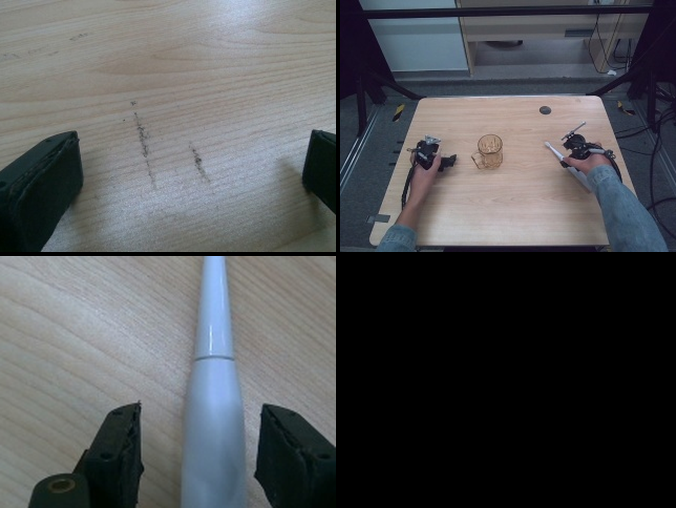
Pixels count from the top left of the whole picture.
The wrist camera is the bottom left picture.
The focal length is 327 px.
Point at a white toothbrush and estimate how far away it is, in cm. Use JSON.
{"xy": [214, 454], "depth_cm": 9.5}
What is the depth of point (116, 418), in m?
0.092
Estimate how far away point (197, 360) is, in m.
0.108
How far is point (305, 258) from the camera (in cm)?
14.3
